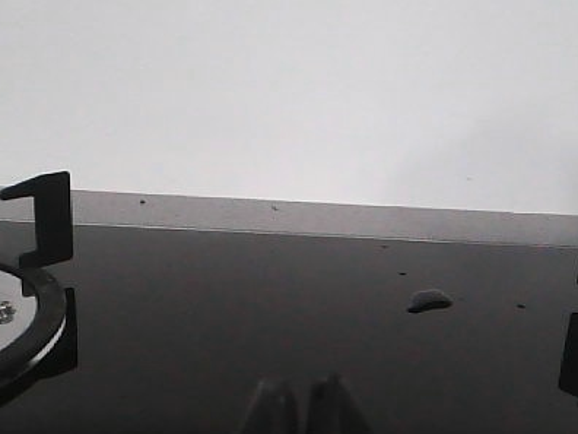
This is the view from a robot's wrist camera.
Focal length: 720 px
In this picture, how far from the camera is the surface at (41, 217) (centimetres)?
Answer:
I'd say 38 centimetres.
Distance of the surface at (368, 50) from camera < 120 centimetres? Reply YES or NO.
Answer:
YES
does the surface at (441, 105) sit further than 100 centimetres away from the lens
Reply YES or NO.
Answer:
NO
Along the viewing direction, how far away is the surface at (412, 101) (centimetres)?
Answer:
Looks like 55 centimetres.
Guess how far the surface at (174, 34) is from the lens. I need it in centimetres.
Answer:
About 54 centimetres.
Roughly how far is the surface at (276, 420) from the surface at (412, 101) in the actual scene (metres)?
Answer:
The distance is about 0.48 metres.
